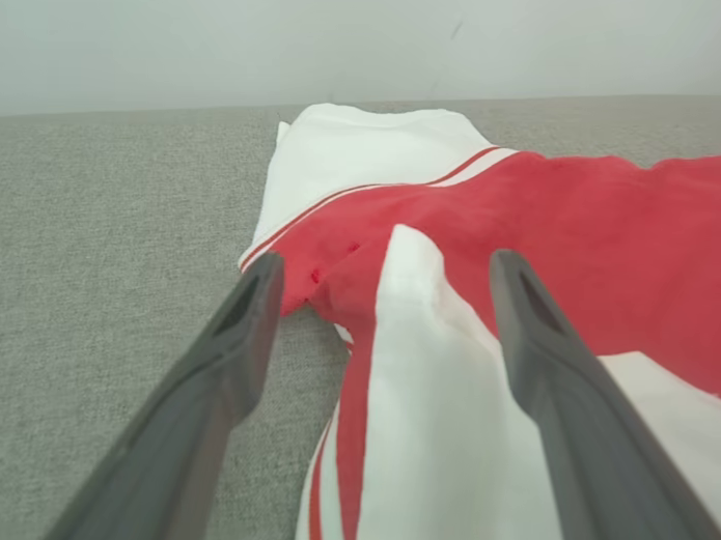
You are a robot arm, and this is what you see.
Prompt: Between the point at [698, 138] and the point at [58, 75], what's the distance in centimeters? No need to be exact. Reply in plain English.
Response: About 50 centimeters apart.

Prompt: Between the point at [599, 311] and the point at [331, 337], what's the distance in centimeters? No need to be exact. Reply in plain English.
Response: About 11 centimeters apart.

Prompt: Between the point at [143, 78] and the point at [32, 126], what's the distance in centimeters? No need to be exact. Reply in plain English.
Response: About 17 centimeters apart.

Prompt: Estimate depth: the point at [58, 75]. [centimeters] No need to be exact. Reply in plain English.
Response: 42 centimeters or so.

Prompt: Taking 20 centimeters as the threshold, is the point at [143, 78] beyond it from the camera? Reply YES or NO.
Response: YES

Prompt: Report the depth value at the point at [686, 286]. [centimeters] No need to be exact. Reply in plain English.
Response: The point at [686, 286] sits about 21 centimeters away.

